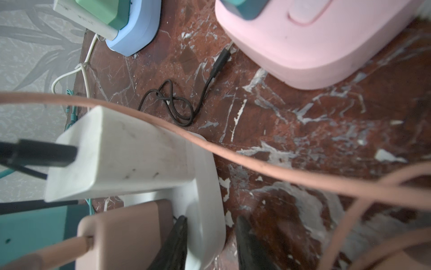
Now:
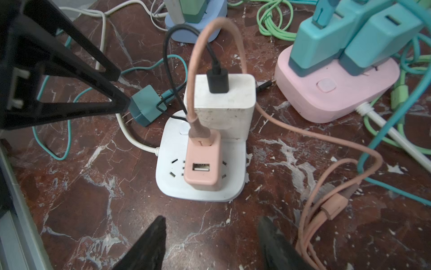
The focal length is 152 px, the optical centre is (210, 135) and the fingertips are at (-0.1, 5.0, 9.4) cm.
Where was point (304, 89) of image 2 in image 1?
[265, 41]
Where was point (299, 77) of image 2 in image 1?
[251, 22]
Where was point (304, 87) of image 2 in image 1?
[264, 37]
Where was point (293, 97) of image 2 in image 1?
[261, 61]
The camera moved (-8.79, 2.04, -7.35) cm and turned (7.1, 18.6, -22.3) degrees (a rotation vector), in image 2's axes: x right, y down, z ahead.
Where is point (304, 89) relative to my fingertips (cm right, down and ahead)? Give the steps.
Same point in image 1: (265, 41)
Lens distortion: small
With the camera's turn undone = (265, 41) rotated by (-7.1, -18.6, 22.3) degrees = (236, 86)
Shift in x = 236 − 304 = -68 px
Pixels from centre = 236 − 210 = 26 px
Depth = (focal length × move right − pixels from centre × move ahead) / shift = (152 × (-8.79) − 26 × (-7.35)) / (-68) = (-1336.08 − (-191.1)) / (-68) = -1144.98 / (-68) = 16.8 cm
Right of the camera ≈ 10.4 cm
Down from the camera ≈ -4.8 cm
Offset = (right, down, depth) − fingertips = (10.4, -4.8, 16.8) − (-0.1, 5.0, 9.4) = (10.5, -9.8, 7.4) cm
Between the fingers? no
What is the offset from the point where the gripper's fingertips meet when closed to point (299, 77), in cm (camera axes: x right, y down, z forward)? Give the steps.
Same point in image 1: (251, 22)
Lens distortion: small
With the camera's turn undone = (251, 22) rotated by (-7.1, -18.6, 22.3) degrees = (232, 66)
Shift in x = 232 − 299 = -67 px
Pixels from centre = 232 − 210 = 22 px
Depth = (focal length × move right − pixels from centre × move ahead) / shift = (152 × (-8.79) − 22 × (-7.35)) / (-67) = (-1336.08 − (-161.7)) / (-67) = -1174.38 / (-67) = 17.5 cm
Right of the camera ≈ 10.3 cm
Down from the camera ≈ -6.3 cm
Offset = (right, down, depth) − fingertips = (10.3, -6.3, 17.5) − (-0.1, 5.0, 9.4) = (10.4, -11.3, 8.1) cm
Between the fingers? no
